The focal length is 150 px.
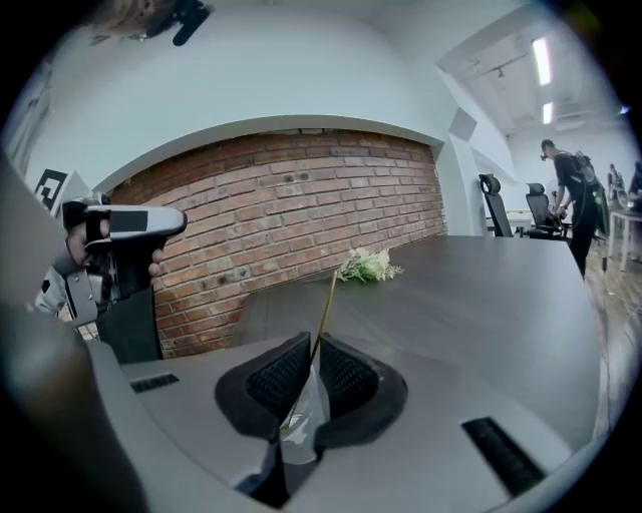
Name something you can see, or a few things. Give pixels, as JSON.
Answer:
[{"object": "spoon", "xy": [324, 317]}]

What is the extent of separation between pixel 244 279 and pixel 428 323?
63.1 centimetres

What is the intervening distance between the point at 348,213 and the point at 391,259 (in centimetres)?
29.0

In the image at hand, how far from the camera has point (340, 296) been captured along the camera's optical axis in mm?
395

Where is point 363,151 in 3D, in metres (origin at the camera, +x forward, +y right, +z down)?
(0.697, 0.233, -0.564)

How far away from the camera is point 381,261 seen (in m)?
0.441

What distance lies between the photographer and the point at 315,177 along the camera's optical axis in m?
0.640

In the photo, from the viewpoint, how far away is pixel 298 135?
0.592 m

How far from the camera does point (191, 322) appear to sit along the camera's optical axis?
20.87 inches

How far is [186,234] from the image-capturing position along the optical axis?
502mm

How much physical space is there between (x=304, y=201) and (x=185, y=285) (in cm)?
63.5

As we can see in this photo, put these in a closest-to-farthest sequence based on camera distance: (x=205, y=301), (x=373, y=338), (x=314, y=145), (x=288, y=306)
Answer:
(x=373, y=338)
(x=288, y=306)
(x=205, y=301)
(x=314, y=145)

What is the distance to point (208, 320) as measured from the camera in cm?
55.5

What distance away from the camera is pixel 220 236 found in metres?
0.549

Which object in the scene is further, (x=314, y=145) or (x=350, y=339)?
(x=314, y=145)

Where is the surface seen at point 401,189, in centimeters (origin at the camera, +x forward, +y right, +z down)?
(79.3, 48.6, -40.1)

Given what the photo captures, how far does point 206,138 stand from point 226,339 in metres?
0.862
